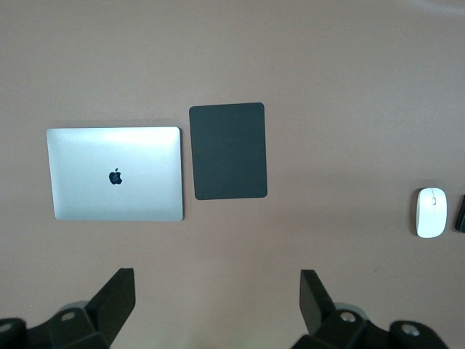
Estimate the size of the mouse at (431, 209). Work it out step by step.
Real size ≈ 11.0 cm
Opposite edges: (431, 187), (431, 237)
Size in the image = 237 - 187 = 50 px
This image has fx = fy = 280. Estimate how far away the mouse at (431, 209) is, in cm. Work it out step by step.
Distance from the camera = focal length × real size / size in the image = 280 × 11.0 / 50 = 61.6 cm
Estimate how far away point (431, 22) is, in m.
0.572
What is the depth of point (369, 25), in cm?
57.7
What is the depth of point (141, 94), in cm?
61.4
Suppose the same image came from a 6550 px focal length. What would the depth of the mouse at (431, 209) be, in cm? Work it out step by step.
Distance from the camera = focal length × real size / size in the image = 6550 × 11.0 / 50 = 1441.0 cm
